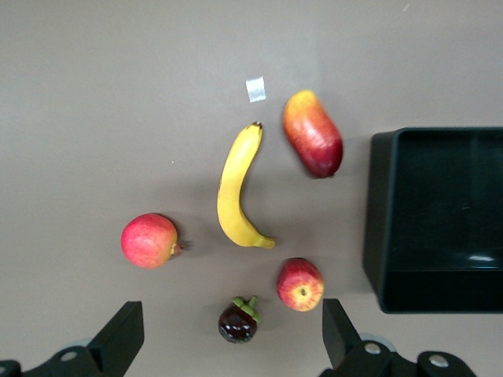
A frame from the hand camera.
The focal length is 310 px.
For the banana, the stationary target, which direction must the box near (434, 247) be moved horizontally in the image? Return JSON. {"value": "left"}
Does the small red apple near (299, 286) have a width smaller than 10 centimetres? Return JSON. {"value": true}
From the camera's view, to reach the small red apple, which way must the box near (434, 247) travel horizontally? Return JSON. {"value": "left"}
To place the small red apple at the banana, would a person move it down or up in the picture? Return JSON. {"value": "up"}
